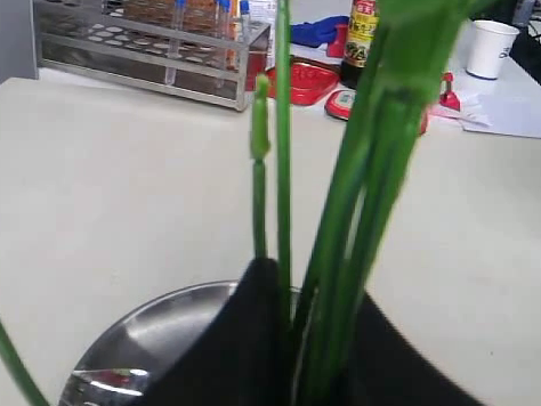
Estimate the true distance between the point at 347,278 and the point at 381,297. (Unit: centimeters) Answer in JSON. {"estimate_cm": 37.3}
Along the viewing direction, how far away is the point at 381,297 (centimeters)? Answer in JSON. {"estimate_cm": 44.6}
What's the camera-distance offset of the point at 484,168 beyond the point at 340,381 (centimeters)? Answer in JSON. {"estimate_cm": 57.4}
